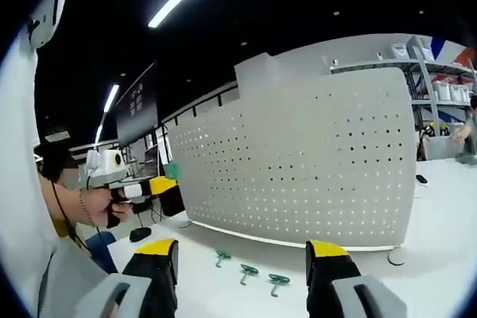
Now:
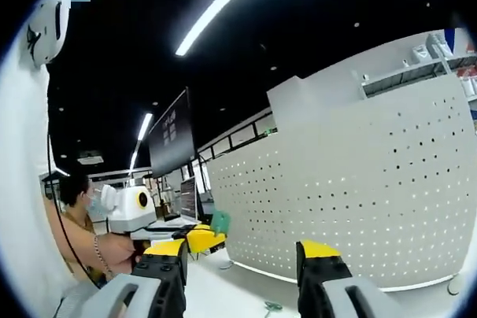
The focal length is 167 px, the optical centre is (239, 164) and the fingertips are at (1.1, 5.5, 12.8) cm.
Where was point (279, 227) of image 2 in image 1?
[237, 193]
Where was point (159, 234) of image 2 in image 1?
[129, 183]
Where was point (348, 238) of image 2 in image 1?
[305, 206]
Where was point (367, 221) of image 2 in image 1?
[321, 192]
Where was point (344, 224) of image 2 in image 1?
[299, 194]
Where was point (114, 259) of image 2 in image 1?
[95, 208]
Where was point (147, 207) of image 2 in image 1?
[121, 165]
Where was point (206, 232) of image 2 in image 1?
[164, 179]
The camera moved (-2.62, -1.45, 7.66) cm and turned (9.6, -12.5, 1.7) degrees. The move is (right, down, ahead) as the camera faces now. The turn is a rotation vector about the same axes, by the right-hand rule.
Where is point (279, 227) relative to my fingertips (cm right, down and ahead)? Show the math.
Same point in image 1: (237, 193)
Lens distortion: too large to triangulate
Depth by eye: about 36.0 cm
Right of the camera: about 9.5 cm
Down from the camera: about 14.7 cm
Offset = (right, down, depth) - fingertips = (9.5, 14.7, 36.0) - (1.1, 5.5, 12.8) = (8.4, 9.2, 23.2) cm
Is that point where the fingertips would close? no
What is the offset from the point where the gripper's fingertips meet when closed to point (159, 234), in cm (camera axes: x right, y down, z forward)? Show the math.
Same point in image 1: (129, 183)
Lens distortion: too large to triangulate
Depth by eye: about 18.9 cm
Right of the camera: about -10.6 cm
Down from the camera: about 9.4 cm
Offset = (right, down, depth) - fingertips = (-10.6, 9.4, 18.9) - (1.1, 5.5, 12.8) = (-11.7, 3.9, 6.1) cm
Is that point where the fingertips would close? no
